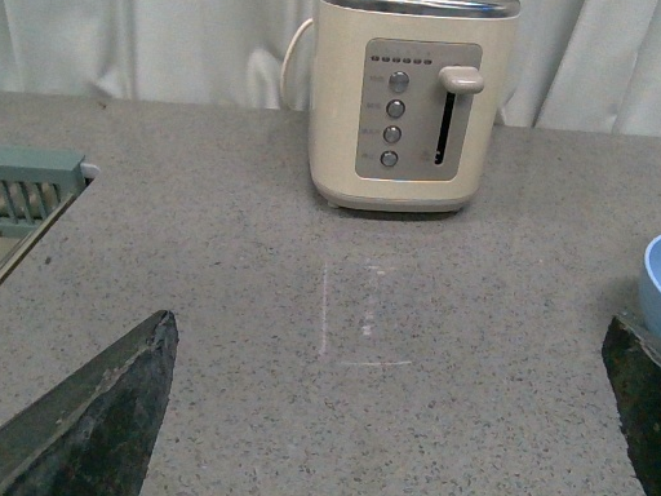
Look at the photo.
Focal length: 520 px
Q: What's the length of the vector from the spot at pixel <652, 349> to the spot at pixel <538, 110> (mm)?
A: Close to 667 millimeters.
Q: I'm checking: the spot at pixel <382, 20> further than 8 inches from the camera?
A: Yes.
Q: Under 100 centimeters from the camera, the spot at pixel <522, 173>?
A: Yes.
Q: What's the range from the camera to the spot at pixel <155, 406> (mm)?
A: The camera is 91 millimeters from the spot at pixel <155, 406>.
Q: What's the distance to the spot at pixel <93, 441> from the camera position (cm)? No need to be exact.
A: I'd estimate 7 centimeters.
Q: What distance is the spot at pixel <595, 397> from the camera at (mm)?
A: It's about 313 millimeters away.
